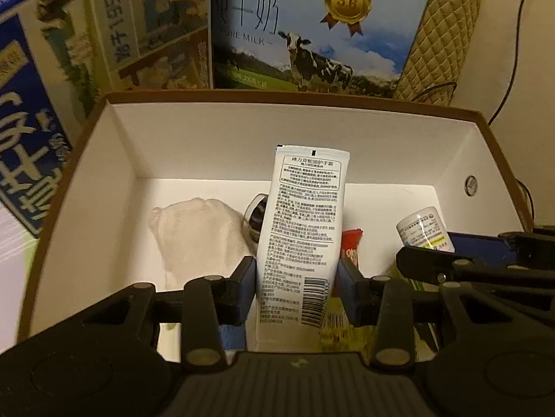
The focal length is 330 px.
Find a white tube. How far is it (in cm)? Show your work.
Pixel: (302, 222)
Endpoints: (258, 246), (339, 254)
Span in the image = sqrt((339 - 258)^2 + (254 - 246)^2) = 81 px
Physical span ≈ 4.0 cm
Distance from the camera = focal length * physical span / span in the image = 330 * 4.0 / 81 = 16.3 cm
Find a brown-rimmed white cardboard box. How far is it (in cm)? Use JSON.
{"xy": [148, 149], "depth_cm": 28.6}
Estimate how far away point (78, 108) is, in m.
0.233
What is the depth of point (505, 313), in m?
0.069
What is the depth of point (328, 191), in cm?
17.5
